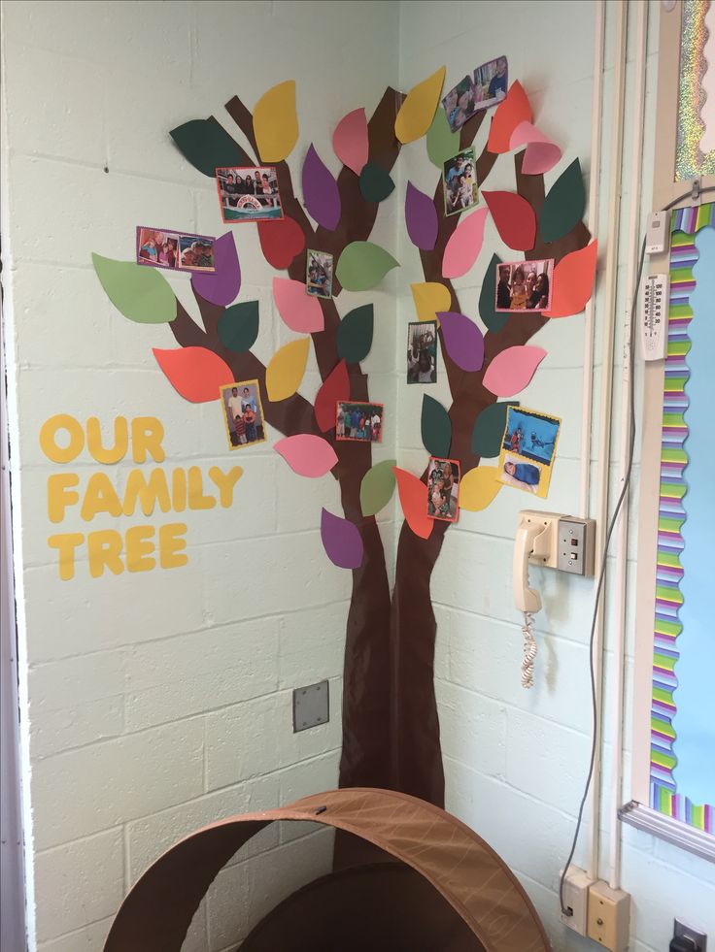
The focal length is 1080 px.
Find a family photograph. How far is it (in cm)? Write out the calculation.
Pixel: (243, 413)
Endpoints: (240, 381), (246, 445)
Apparent size = sqrt((246 - 240)**2 + (445 - 381)**2) = 64 px
Real size ~ 13.8 cm
Depth = focal length * real size / apparent size = 1080 * 13.8 / 64 = 232.9 cm
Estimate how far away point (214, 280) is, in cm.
225.0
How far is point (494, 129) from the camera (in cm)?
228.3
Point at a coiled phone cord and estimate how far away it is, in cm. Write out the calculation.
Pixel: (527, 650)
Endpoints: (527, 687), (528, 611)
Apparent size = sqrt((528 - 527)**2 + (687 - 611)**2) = 76 px
Real size ~ 15.8 cm
Depth = focal length * real size / apparent size = 1080 * 15.8 / 76 = 224.5 cm
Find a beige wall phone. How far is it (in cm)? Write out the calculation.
Pixel: (554, 554)
Endpoints: (523, 686), (561, 515)
Apparent size = sqrt((561 - 523)**2 + (686 - 515)**2) = 175 px
Real size ~ 35.9 cm
Depth = focal length * real size / apparent size = 1080 * 35.9 / 175 = 221.6 cm
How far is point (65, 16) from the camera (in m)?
2.035
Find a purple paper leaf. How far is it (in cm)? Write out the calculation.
Pixel: (321, 191)
Endpoints: (311, 144), (330, 230)
Apparent size = sqrt((330 - 311)**2 + (230 - 144)**2) = 88 px
Real size ~ 19.7 cm
Depth = focal length * real size / apparent size = 1080 * 19.7 / 88 = 241.8 cm
